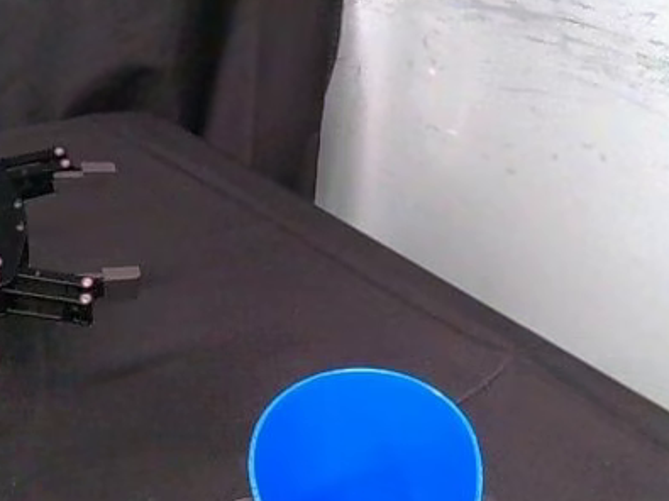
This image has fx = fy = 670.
[INFO] the point at 383,388 or the point at 663,335 farther away: the point at 663,335
[INFO] the blue cup at 364,469 to the point at 383,388 straight line: 2.9 cm
[INFO] nearer of the point at 644,276 and the blue cup at 364,469: the blue cup at 364,469
